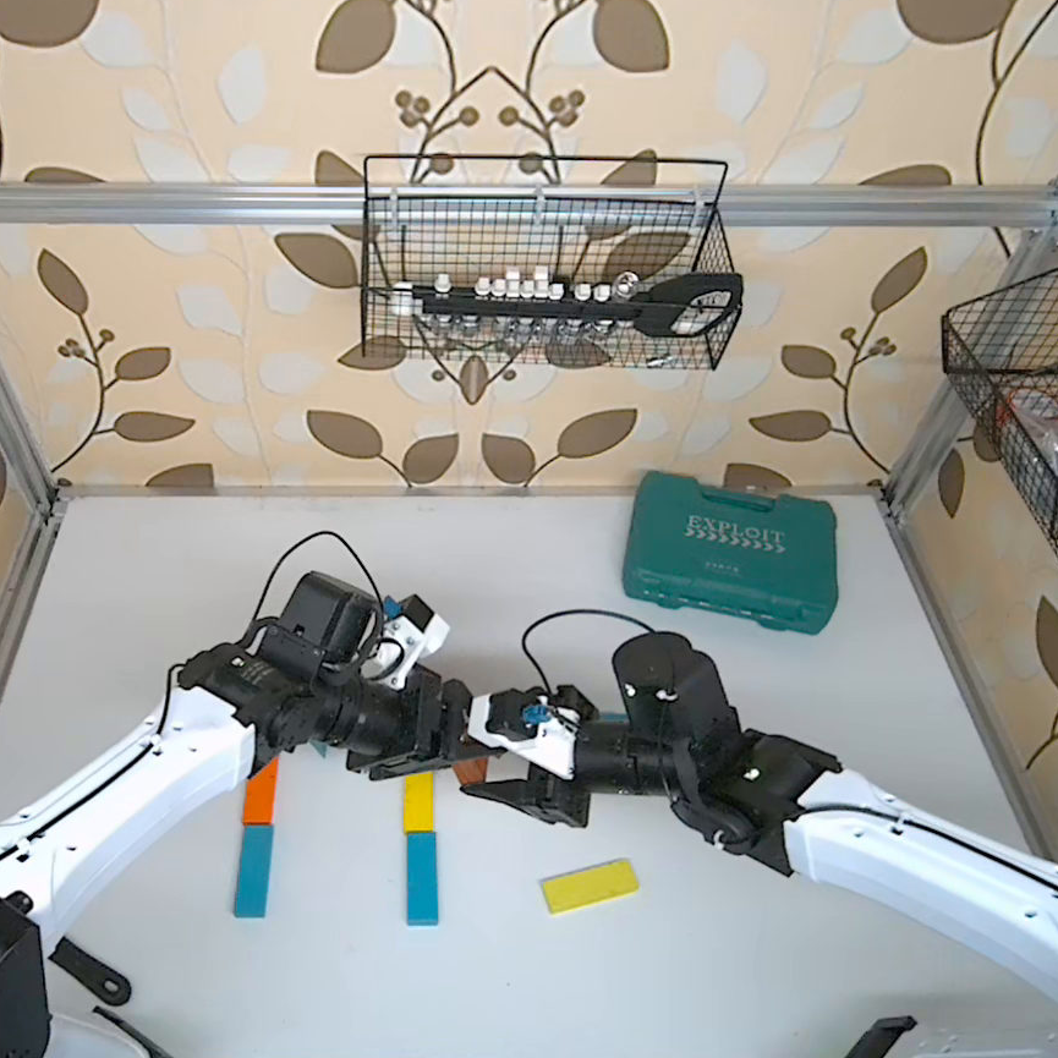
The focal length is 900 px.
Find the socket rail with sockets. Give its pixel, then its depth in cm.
(524, 302), 83.5 cm
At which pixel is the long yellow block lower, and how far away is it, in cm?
(593, 884), 89.1 cm
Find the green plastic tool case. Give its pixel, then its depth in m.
(689, 546), 1.110 m
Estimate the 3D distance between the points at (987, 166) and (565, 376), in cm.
47.7
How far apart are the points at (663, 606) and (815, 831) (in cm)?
55.4
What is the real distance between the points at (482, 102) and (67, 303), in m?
0.521
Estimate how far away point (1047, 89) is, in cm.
86.3
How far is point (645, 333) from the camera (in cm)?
91.6
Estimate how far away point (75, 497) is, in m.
1.245
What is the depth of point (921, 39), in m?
0.830
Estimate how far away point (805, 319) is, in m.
1.054
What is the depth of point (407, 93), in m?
0.867
